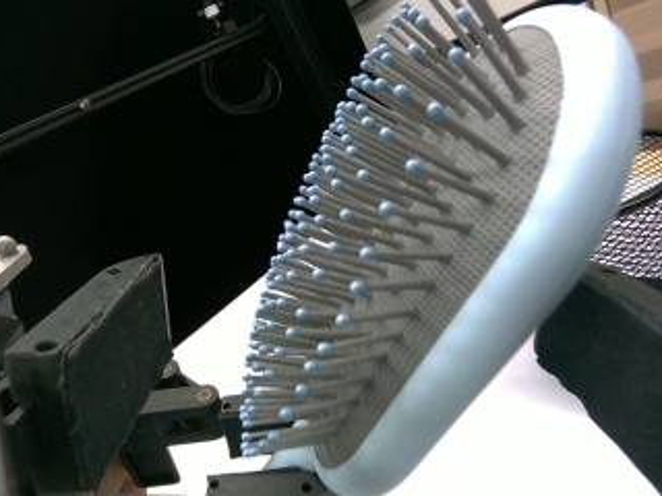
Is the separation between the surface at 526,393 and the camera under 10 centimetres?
No.
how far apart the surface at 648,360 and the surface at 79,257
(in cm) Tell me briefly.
The distance separating the surface at 648,360 and the surface at 79,257 is roughly 138.1 centimetres.
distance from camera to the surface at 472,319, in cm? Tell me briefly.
The camera is separated from the surface at 472,319 by 6.2 centimetres.
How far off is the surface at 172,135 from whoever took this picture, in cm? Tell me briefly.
From the lens, the surface at 172,135 is about 137.1 centimetres away.
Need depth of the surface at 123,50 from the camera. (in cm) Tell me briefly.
The surface at 123,50 is at a depth of 124.6 centimetres.
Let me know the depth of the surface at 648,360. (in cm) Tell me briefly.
The distance between the lens and the surface at 648,360 is 7.5 centimetres.
